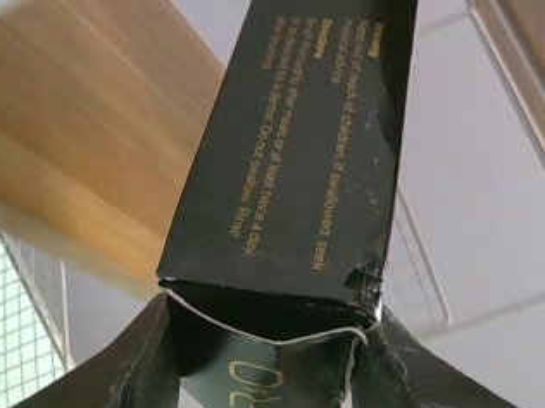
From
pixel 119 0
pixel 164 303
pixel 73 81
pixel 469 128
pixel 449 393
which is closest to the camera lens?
pixel 449 393

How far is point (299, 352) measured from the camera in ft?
0.389

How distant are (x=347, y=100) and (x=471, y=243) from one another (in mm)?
463

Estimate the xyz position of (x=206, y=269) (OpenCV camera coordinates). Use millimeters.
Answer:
(-11, 11, 115)

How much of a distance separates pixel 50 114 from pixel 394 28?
0.324 ft

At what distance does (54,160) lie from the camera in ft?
0.595

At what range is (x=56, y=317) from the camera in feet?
1.910

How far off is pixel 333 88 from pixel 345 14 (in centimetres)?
2.2

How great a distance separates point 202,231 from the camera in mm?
119

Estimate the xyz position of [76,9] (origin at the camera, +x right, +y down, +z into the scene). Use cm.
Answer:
(-6.7, -6.6, 23.1)

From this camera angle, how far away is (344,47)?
0.468 ft

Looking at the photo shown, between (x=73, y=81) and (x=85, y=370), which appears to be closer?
(x=85, y=370)

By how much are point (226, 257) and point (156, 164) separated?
0.137 m

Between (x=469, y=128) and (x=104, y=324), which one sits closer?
(x=469, y=128)

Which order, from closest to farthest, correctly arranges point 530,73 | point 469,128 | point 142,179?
point 142,179, point 530,73, point 469,128

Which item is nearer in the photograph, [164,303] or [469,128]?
[164,303]

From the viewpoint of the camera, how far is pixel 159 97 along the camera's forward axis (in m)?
0.277

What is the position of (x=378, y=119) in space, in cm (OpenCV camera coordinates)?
(2.1, -1.6, 13.2)

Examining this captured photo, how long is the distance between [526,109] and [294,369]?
11.70 inches

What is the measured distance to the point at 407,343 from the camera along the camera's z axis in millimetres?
111

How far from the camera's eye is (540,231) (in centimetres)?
55.8

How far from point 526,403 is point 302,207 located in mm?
547

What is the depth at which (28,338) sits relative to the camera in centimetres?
52.7
